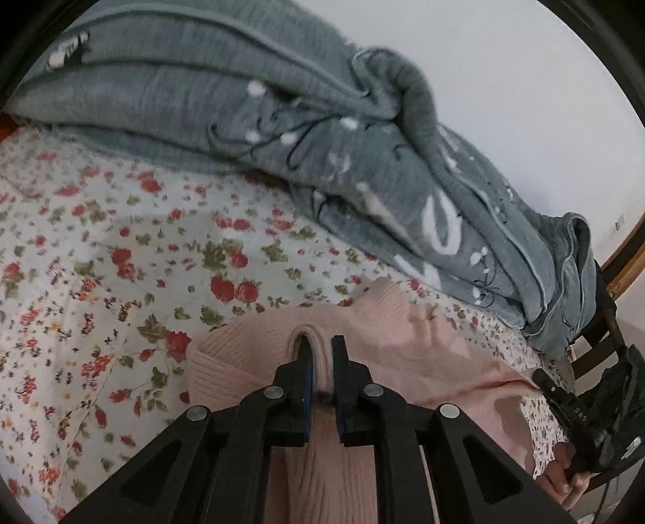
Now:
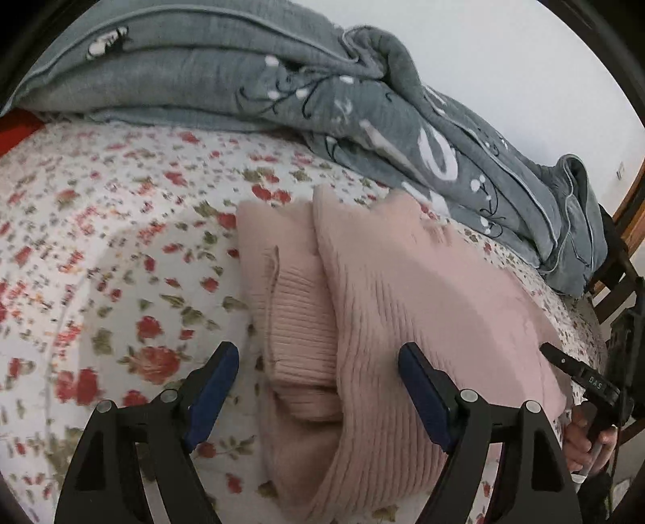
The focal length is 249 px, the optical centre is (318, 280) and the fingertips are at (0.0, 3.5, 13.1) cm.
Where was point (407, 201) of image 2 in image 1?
[397, 295]
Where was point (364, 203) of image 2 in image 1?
[346, 291]
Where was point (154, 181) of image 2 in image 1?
[97, 273]
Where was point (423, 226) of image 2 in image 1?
[410, 318]
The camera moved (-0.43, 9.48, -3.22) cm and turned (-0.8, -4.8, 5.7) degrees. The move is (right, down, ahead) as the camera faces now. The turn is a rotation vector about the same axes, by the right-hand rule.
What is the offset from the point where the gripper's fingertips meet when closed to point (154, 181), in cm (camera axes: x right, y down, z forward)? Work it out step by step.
Match in image 1: (97, 273)
Lens distortion: too large to triangulate
Estimated depth ~ 17.3 cm
Right of the camera ~ -14.6 cm
Down from the camera ~ -8.8 cm
From the fingertips = (right, down, depth) - fingertips = (-14.6, -8.8, 17.3) - (0.0, 3.5, 13.1) = (-14.6, -12.3, 4.2) cm
Between the fingers? no
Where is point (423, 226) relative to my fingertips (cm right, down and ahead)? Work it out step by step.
Match in image 1: (410, 318)
Lens distortion: too large to triangulate
Estimated depth ~ 27.7 cm
Right of the camera ~ 12.8 cm
Down from the camera ~ -6.6 cm
From the fingertips = (right, down, depth) - fingertips = (12.8, -6.6, 27.7) - (0.0, 3.5, 13.1) = (12.8, -10.1, 14.6) cm
Between the fingers? no
